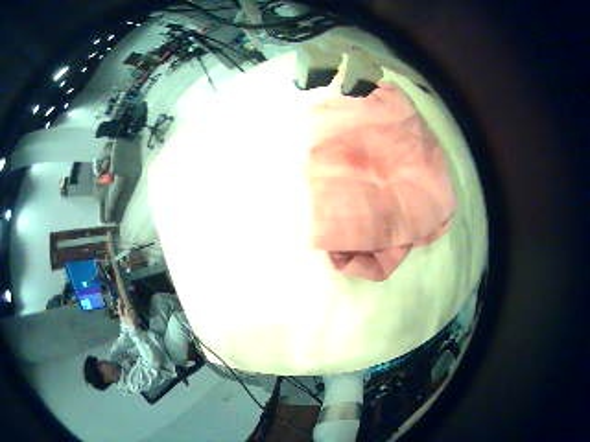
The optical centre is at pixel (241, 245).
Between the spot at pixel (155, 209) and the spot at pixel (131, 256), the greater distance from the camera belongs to the spot at pixel (131, 256).
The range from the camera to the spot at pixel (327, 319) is 19.7 centimeters.
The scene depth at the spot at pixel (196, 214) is 32.1 centimeters.
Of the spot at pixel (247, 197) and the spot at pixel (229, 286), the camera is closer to the spot at pixel (247, 197).
